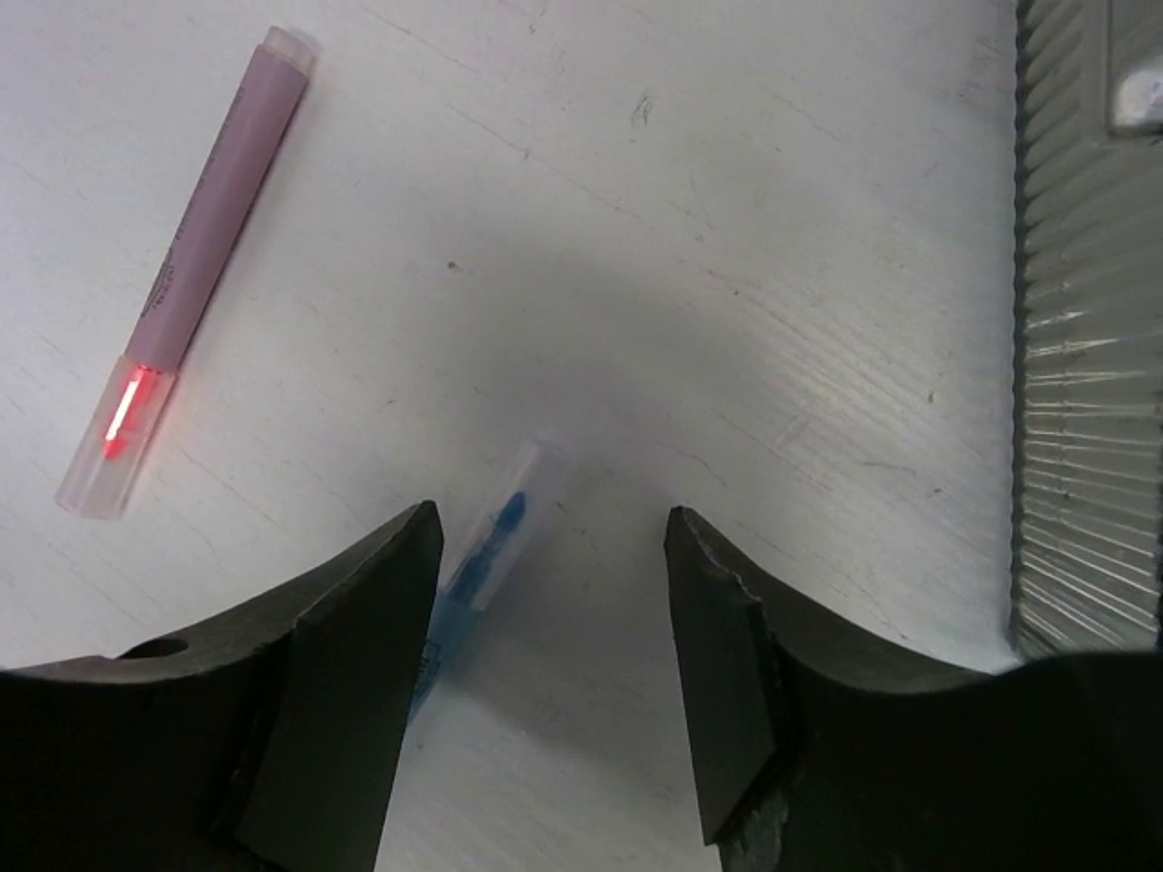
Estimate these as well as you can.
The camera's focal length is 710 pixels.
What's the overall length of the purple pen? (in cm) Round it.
around 12 cm
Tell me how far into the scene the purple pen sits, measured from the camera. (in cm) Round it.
Roughly 17 cm.
